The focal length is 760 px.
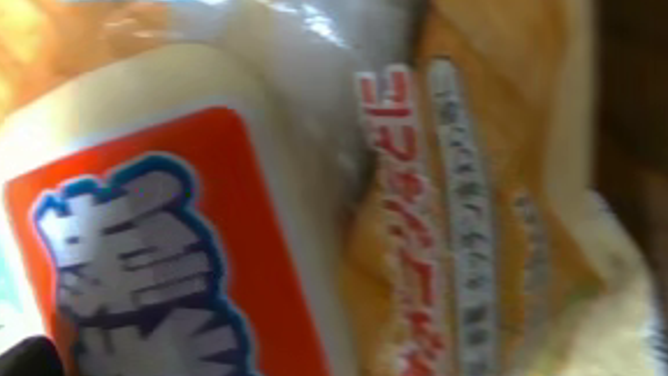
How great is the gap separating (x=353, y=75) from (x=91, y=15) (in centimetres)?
3.0

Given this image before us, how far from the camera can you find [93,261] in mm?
87

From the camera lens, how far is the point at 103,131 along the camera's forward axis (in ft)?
0.27

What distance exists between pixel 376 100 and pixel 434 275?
0.93 inches

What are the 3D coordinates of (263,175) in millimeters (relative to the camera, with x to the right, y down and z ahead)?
(-8, -2, 83)

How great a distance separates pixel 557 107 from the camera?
0.10 m

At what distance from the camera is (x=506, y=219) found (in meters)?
0.09

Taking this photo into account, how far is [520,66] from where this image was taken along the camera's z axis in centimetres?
8.7

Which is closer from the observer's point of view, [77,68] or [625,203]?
[77,68]

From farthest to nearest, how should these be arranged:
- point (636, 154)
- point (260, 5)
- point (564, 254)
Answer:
point (636, 154)
point (564, 254)
point (260, 5)

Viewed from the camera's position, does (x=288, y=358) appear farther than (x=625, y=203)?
No

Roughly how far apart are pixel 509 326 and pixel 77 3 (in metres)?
0.07

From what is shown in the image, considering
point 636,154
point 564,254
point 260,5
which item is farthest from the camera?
point 636,154

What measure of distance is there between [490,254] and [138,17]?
4.9cm

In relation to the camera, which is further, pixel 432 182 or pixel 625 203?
pixel 625 203

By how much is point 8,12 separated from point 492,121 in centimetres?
5.8

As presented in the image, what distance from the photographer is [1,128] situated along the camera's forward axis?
0.09 meters

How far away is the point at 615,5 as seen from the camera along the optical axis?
0.410 ft

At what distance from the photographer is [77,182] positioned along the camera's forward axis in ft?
0.28

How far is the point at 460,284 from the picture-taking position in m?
0.09

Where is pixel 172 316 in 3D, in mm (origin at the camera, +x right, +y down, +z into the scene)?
(-18, 14, 87)

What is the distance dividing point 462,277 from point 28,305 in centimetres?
5.2

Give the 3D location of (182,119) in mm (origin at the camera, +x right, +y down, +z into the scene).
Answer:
(-16, -7, 81)
